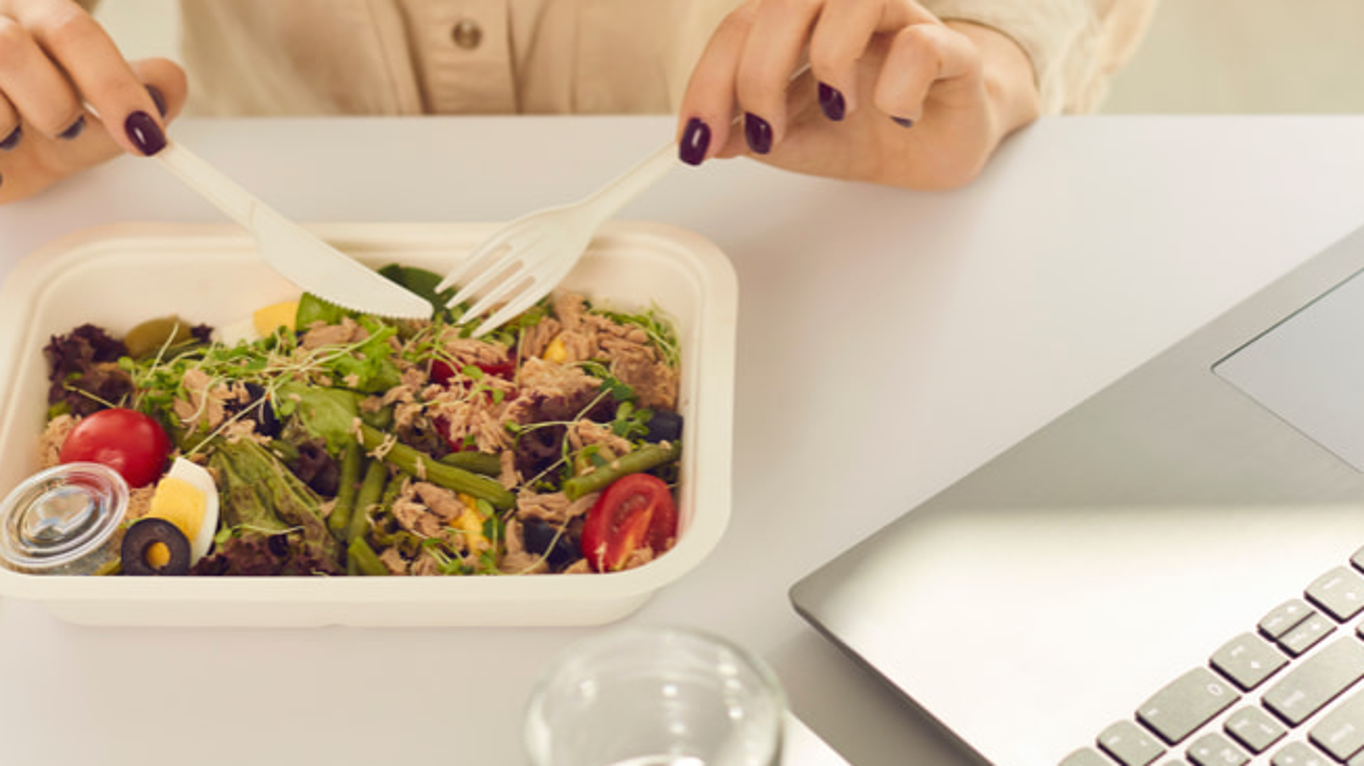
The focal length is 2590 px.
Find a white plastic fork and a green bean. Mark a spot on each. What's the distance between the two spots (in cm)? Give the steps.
White plastic fork: pixel (542, 247), depth: about 81.2 cm
Green bean: pixel (448, 476), depth: about 77.9 cm
Gap across the image: about 7.6 cm
Depth gap = 81.2 - 77.9 = 3.3 cm
Total distance = sqrt(gap across the image^2 + depth gap^2) = sqrt(7.6^2 + 3.3^2) = 8.3 cm
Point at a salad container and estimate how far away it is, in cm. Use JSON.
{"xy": [239, 291], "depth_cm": 82.9}
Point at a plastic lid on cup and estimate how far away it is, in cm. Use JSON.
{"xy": [61, 518], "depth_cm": 75.6}
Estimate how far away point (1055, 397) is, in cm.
80.6
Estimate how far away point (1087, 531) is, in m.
0.748
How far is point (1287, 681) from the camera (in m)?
0.703
